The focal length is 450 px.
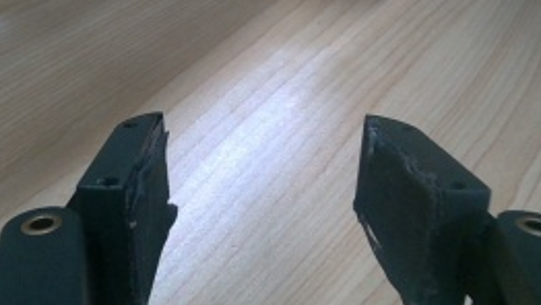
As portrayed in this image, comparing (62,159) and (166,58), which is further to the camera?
(166,58)

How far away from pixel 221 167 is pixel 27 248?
0.365 ft

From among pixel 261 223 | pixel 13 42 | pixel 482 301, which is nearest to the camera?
pixel 482 301

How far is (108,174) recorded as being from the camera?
0.261ft

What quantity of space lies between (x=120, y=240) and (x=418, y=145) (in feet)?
0.200

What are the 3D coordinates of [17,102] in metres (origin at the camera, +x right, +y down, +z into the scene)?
(-0.105, -0.021, 0.178)

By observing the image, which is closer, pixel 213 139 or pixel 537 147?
pixel 213 139

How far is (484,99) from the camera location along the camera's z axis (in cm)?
21.5

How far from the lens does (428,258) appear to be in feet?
0.269

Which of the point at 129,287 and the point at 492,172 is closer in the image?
the point at 129,287

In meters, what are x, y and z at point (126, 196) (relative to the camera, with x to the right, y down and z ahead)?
(-0.025, 0.008, 0.077)

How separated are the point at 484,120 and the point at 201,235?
0.449ft

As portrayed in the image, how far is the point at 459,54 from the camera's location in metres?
0.228

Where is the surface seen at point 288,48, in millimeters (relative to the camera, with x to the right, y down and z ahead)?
(8, -49, 215)

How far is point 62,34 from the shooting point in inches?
7.86

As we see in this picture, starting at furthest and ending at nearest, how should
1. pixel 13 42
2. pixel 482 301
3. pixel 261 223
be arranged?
pixel 13 42
pixel 261 223
pixel 482 301

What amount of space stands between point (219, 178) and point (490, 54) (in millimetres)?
153

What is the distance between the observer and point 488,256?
77 millimetres

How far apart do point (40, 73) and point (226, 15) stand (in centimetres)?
9.1

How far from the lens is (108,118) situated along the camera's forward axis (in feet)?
0.591

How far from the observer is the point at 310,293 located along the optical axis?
156mm

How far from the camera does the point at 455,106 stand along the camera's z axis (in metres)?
0.210

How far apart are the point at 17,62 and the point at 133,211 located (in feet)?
0.485
